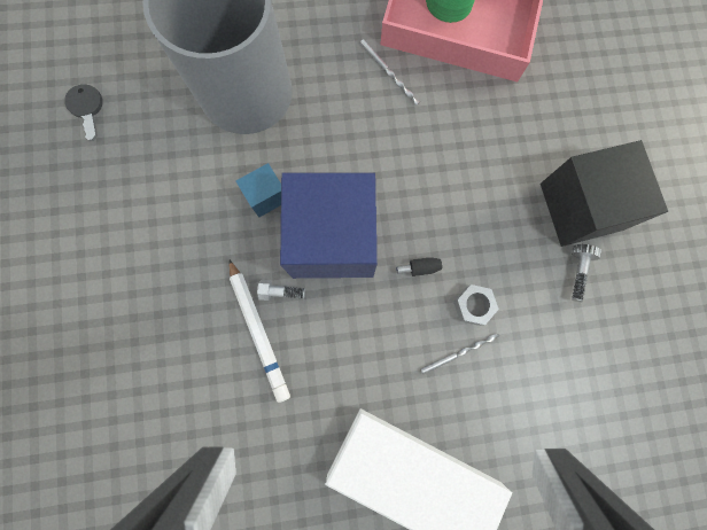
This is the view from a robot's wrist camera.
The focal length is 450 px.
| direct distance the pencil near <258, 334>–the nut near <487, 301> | 0.160m |
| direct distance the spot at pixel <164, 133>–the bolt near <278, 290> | 0.148m |
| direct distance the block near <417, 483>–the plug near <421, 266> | 0.140m |
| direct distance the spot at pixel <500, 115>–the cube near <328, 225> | 0.177m |
